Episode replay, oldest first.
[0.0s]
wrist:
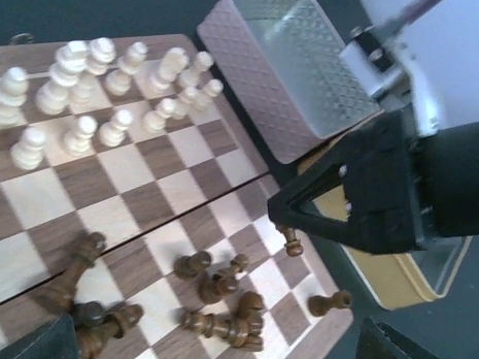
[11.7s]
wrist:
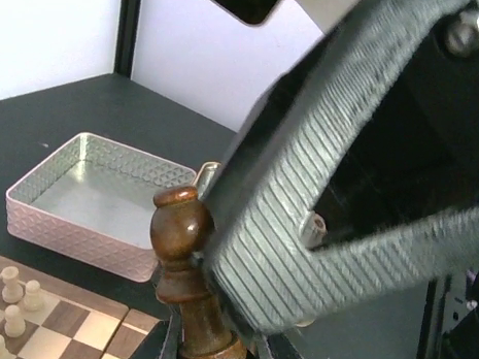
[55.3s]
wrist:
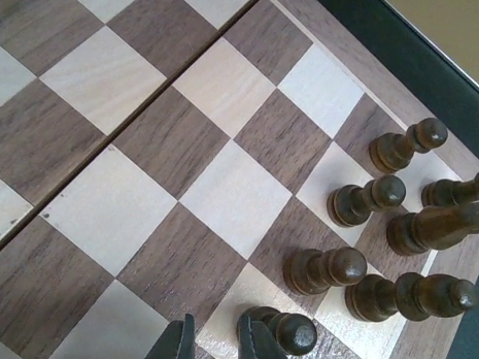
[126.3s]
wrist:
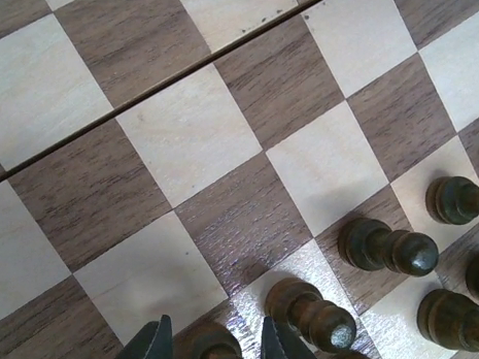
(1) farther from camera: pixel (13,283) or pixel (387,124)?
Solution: pixel (387,124)
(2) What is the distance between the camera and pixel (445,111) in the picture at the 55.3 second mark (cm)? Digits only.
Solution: 23.1
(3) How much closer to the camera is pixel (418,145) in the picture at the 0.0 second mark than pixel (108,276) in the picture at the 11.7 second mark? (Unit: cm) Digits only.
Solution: 21.3
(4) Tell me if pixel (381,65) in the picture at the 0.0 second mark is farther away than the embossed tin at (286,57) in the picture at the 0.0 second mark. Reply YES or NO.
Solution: NO
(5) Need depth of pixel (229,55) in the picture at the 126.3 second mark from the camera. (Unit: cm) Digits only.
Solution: 11.4
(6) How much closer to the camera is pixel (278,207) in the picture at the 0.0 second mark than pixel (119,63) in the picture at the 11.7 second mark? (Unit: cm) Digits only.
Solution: 63.0
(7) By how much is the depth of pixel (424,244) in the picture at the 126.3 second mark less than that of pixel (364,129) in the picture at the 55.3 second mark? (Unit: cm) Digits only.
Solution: 6.9
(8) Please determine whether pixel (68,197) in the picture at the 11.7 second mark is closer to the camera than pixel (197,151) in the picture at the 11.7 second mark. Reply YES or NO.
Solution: YES
